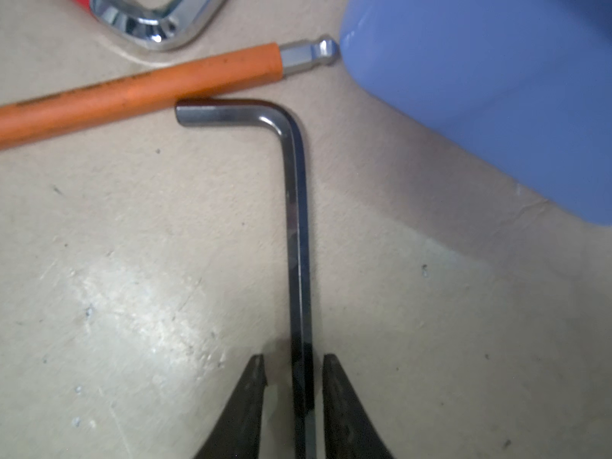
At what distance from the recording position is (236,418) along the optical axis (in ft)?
0.215

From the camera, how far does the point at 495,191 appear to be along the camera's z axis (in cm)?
11.2

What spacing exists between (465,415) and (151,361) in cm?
12.6

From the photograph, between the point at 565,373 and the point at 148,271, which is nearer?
the point at 148,271

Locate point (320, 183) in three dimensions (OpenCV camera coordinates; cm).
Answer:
(0.5, -1.7, 10.2)

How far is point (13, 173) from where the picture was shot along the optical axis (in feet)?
0.286

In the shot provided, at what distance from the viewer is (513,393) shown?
113 mm

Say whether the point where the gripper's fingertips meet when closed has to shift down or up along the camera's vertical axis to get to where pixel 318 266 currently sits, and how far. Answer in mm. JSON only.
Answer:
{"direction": "up", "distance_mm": 36}

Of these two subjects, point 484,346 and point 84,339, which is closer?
point 84,339

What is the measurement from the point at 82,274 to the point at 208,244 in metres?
0.045

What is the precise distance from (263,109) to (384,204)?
0.058m

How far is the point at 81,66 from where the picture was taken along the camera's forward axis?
90 mm

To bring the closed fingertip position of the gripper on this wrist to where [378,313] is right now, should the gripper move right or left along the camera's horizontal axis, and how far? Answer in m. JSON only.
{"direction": "right", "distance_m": 0.034}

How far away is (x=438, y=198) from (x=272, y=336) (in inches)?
3.33

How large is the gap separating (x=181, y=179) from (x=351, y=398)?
88 mm

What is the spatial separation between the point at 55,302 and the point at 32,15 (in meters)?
0.098

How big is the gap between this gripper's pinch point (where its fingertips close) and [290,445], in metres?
0.029

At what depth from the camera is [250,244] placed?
0.098 metres

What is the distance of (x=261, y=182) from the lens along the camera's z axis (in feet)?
0.325

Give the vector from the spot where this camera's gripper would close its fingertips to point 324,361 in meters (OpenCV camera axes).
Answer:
(0.012, -0.005, -0.001)

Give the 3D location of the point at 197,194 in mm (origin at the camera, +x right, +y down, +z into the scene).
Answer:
(-41, -13, 96)

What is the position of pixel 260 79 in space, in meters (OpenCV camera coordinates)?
(-0.017, -0.052, 0.095)

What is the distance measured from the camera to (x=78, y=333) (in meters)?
0.090

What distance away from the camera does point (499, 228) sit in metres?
0.112
